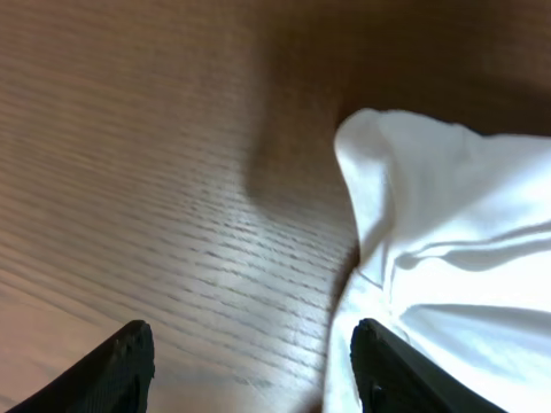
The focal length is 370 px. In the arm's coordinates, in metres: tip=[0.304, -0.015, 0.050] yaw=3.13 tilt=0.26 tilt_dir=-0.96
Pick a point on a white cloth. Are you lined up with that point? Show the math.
White cloth: at (483, 279)
Where the gripper would land: (274, 253)
Gap right in the image ≈ 0.078 m
Gap up in the image ≈ -0.002 m
Image right, in the arm's axes = (cos(yaw), sin(yaw)) = (cos(3.13), sin(3.13)) = (-1.000, 0.012)
Image up, in the arm's axes = (-sin(yaw), cos(yaw)) = (-0.012, -1.000)
Move = gap right × image right + gap up × image up = 0.078 × (-1.000, 0.012) + (-0.002) × (-0.012, -1.000) = (-0.078, 0.003) m
New position = tip + move = (0.304, -0.015) + (-0.078, 0.003) = (0.226, -0.012) m
Length of the move = √((-0.078)² + 0.003²) = 0.078 m
Lined up (within 0.02 m)? 0.078 ≥ 0.02, so no
